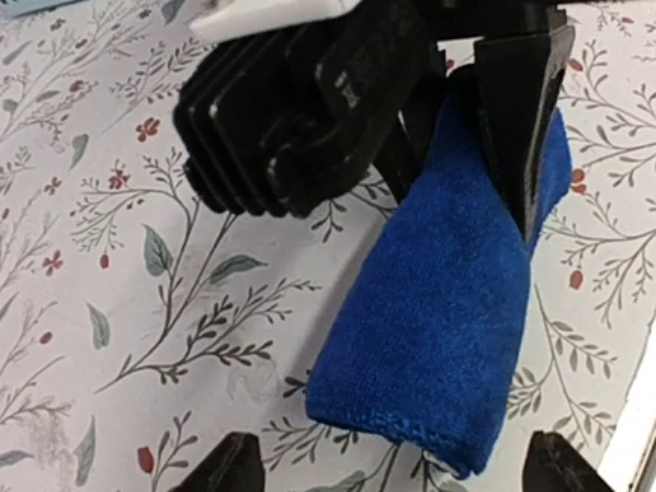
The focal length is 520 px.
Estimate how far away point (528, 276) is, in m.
0.152
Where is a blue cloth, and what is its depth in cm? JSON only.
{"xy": [416, 364], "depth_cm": 12.2}
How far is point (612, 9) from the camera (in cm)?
29.2
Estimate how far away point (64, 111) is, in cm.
29.3
